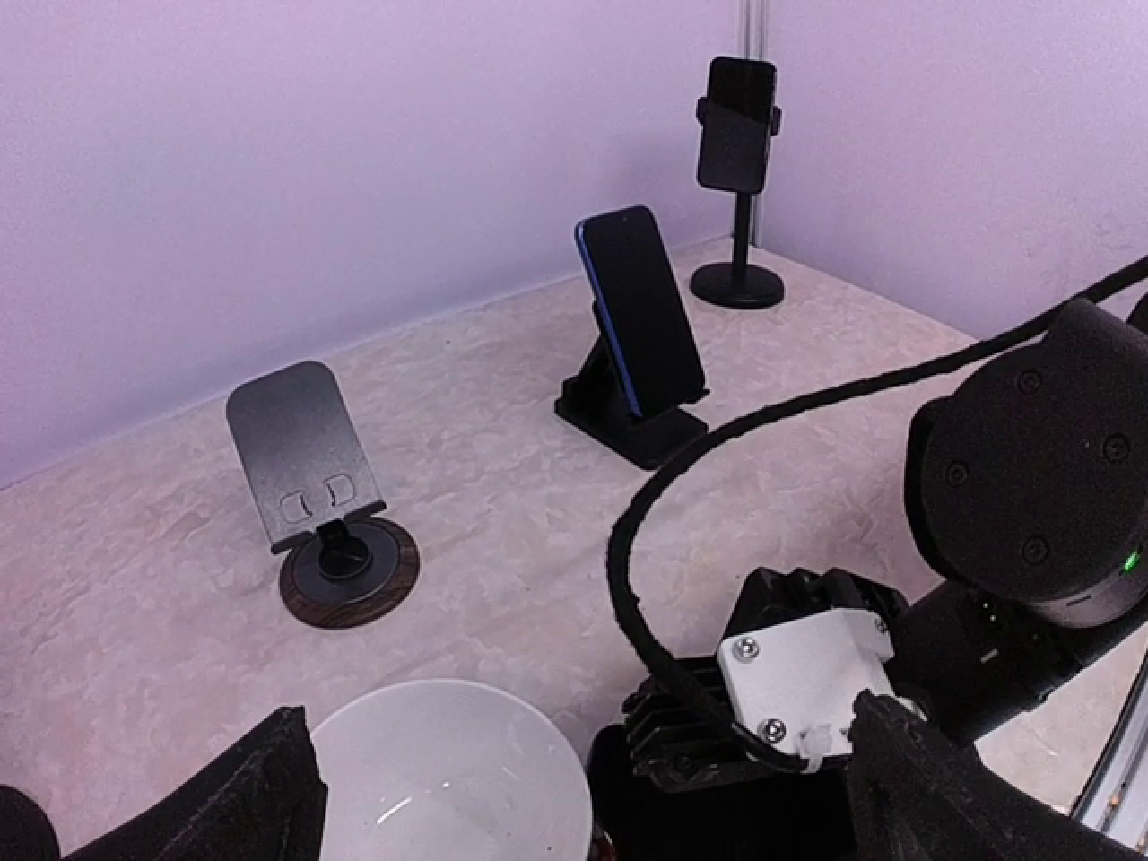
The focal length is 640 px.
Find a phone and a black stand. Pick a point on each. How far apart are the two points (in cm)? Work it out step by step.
Phone: at (643, 321), depth ≈ 43.6 cm
Black stand: at (592, 402), depth ≈ 51.6 cm
Gap across the image ≈ 6.2 cm
Depth gap = 51.6 − 43.6 = 8.0 cm
Total distance = √(gap across the image² + depth gap²) = √(6.2² + 8.0²) = 10.1 cm
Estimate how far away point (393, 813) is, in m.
0.217
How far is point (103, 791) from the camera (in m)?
0.237
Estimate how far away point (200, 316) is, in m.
0.552
